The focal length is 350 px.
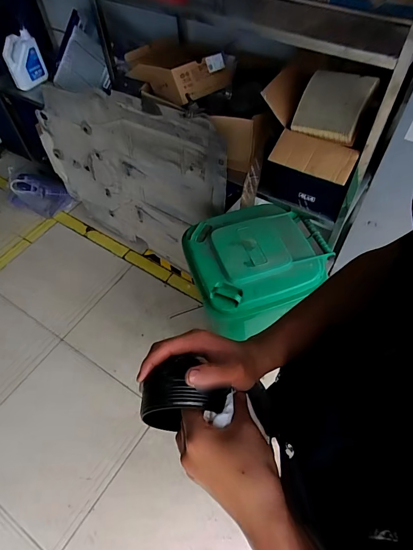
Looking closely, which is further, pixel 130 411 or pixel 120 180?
pixel 120 180

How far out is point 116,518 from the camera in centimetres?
130.0

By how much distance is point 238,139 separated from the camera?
121.3 cm

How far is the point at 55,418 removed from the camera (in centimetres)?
146.4

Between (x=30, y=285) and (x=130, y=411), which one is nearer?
(x=130, y=411)

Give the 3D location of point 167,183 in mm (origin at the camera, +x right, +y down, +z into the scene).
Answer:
(-158, -373, 1446)

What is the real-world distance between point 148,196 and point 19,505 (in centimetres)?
132.8

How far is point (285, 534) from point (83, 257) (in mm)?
1889

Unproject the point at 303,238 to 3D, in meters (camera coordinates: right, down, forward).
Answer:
(0.331, -0.124, 1.203)

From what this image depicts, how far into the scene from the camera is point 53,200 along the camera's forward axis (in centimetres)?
210.6

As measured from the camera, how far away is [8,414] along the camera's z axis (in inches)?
58.68

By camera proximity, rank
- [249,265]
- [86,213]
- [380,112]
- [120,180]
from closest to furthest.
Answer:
[380,112]
[249,265]
[120,180]
[86,213]

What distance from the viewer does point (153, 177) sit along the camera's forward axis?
1.493 meters

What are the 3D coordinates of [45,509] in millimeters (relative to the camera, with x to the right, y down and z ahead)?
(-602, 877, 1321)

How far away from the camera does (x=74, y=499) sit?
134.1 cm

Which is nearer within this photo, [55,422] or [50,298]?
[55,422]

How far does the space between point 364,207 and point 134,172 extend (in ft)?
3.186

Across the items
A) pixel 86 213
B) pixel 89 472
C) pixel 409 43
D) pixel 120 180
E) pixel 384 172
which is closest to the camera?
pixel 409 43

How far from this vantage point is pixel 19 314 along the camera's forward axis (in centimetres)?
177.1

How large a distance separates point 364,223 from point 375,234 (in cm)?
6.4

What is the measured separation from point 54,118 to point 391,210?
1.482 metres

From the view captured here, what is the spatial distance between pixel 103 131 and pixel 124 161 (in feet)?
0.465

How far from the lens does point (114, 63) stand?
1.437 m
